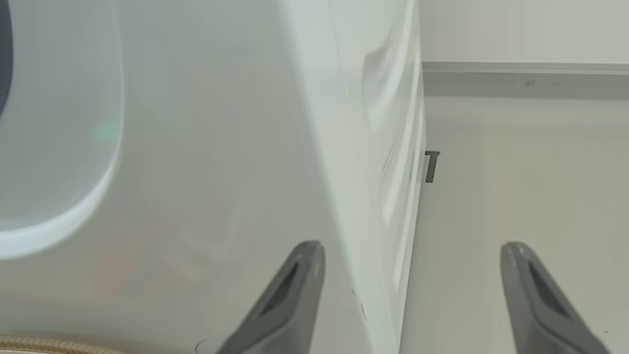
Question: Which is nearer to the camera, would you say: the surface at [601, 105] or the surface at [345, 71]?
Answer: The surface at [345, 71] is closer.

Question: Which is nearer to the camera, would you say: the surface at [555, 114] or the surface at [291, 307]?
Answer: The surface at [291, 307] is closer.

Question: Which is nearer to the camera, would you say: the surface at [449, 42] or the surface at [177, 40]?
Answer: The surface at [177, 40] is closer.

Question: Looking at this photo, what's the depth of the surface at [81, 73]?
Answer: Close to 253 mm.

